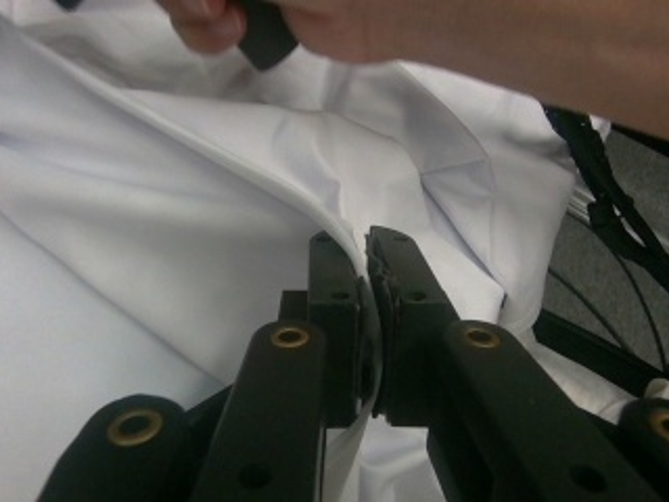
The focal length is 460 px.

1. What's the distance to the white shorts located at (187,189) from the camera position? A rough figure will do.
I'd estimate 154 millimetres.
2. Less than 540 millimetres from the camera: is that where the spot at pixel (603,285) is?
no
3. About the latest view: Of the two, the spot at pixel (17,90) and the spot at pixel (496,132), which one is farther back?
The spot at pixel (496,132) is farther.
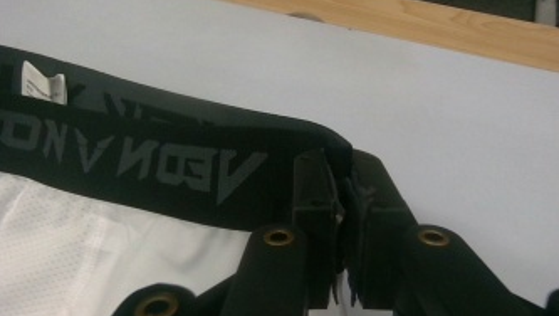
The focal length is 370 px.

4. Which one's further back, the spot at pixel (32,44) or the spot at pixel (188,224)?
The spot at pixel (32,44) is the farther one.
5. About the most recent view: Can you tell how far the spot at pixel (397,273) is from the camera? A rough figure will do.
I'd say 74 millimetres.
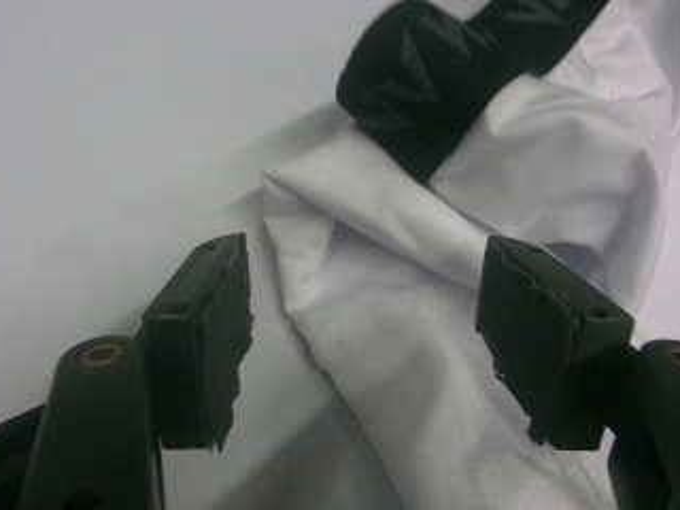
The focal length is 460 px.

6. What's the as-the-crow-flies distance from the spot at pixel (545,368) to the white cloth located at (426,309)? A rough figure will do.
It comes to 43 millimetres.
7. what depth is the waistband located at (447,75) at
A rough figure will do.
That's 122 millimetres.
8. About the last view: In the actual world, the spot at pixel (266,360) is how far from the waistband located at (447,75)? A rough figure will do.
About 88 millimetres, straight-line.
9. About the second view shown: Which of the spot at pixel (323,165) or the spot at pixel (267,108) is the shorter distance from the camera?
The spot at pixel (323,165).
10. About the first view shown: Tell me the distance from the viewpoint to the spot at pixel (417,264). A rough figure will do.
It's about 95 millimetres away.
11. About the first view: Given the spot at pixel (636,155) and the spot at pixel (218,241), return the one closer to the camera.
Closer: the spot at pixel (218,241)
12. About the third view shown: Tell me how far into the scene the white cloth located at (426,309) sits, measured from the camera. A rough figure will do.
Depth: 118 millimetres.
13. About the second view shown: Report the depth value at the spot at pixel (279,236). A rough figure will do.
It's 74 millimetres away.
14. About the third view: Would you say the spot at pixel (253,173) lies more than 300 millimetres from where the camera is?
no
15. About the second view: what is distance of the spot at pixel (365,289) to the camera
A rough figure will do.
It's 78 millimetres away.
